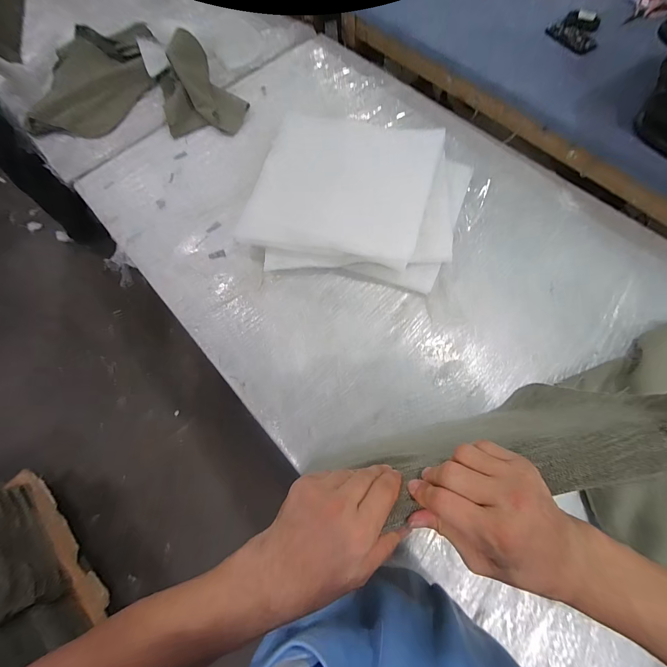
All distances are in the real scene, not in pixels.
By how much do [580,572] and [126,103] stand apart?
1.602m

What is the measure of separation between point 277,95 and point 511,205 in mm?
917

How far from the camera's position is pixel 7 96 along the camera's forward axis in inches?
41.81

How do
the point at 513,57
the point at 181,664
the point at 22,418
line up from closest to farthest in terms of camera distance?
the point at 181,664
the point at 513,57
the point at 22,418

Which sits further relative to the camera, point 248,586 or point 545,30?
point 545,30

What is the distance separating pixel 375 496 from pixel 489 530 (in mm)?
92

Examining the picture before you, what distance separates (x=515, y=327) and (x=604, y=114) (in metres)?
0.639

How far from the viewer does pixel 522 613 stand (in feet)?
1.919

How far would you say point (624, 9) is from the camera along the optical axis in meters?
0.923

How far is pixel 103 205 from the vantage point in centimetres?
95.8

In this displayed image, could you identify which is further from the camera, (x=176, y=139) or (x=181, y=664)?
(x=176, y=139)

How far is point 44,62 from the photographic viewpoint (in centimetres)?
113.6

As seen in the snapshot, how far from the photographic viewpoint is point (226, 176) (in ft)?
3.167

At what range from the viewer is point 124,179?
975mm

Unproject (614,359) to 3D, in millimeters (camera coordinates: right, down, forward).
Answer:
(693, 64, 720)

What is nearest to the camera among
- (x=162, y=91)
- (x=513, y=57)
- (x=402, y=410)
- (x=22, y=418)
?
(x=402, y=410)

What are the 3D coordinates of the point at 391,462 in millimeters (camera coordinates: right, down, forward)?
(70, 154, 348)

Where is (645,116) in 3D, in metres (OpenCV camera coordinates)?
(0.803, -0.558, 0.751)

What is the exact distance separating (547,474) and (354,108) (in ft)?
4.000

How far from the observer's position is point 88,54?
1.087 metres

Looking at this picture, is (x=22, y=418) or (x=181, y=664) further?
(x=22, y=418)

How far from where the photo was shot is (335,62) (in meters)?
1.118

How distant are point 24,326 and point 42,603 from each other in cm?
125.2
